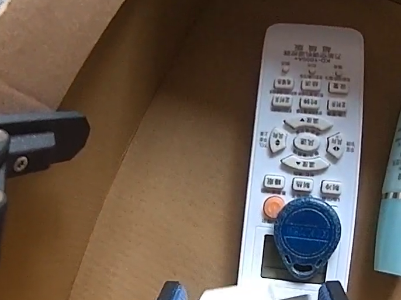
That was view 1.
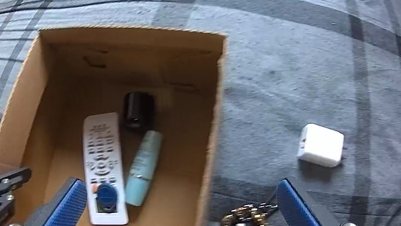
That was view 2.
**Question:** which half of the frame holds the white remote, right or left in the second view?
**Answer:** left

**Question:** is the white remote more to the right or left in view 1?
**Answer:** right

